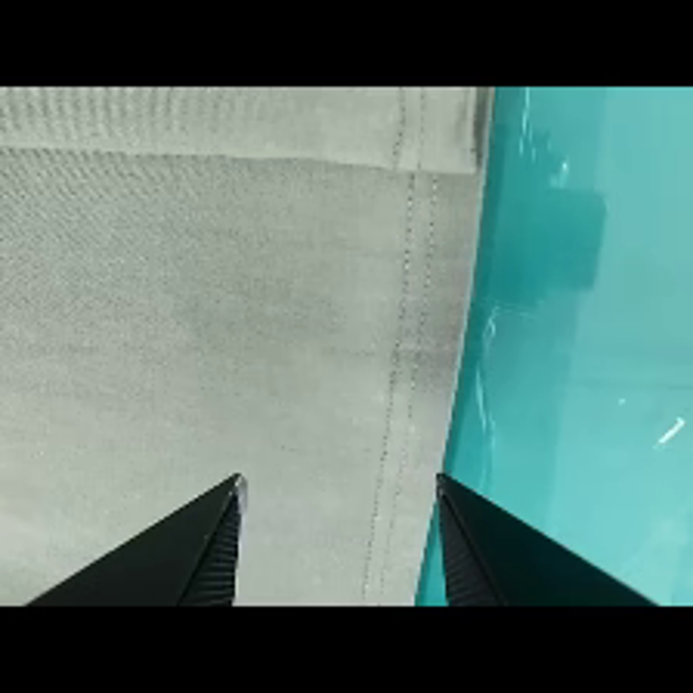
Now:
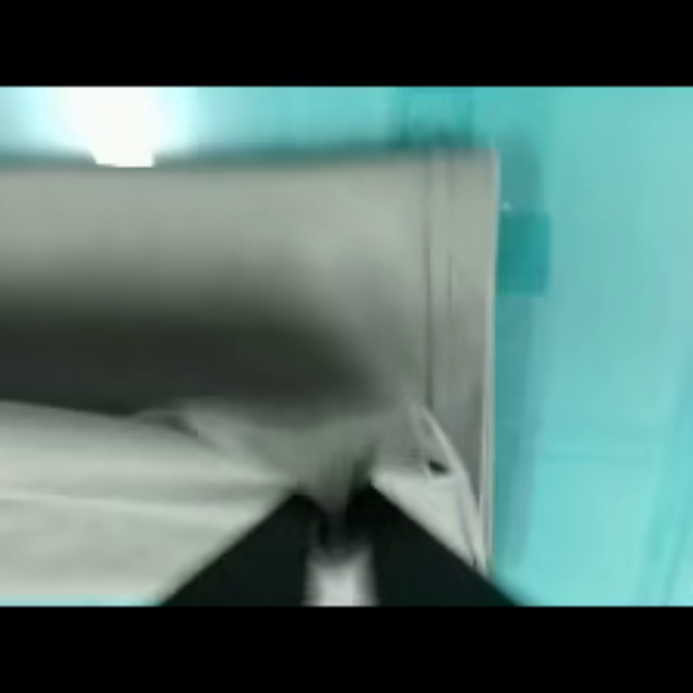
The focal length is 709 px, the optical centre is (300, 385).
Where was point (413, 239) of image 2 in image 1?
out of view
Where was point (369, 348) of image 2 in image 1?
out of view
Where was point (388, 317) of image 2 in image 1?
out of view
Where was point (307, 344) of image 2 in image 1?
out of view
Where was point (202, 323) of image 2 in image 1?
out of view
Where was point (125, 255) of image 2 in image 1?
out of view
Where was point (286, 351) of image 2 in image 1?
out of view
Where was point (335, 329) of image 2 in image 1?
out of view
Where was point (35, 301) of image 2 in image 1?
out of view
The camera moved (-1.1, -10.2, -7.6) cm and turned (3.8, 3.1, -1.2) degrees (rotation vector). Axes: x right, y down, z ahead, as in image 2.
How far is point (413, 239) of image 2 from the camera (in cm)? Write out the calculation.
Match in image 1: out of view, so can't triangulate
Depth by eye ≈ 20.8 cm
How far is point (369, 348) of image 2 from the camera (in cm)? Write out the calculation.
Match in image 1: out of view, so can't triangulate
Depth by eye ≈ 22.0 cm
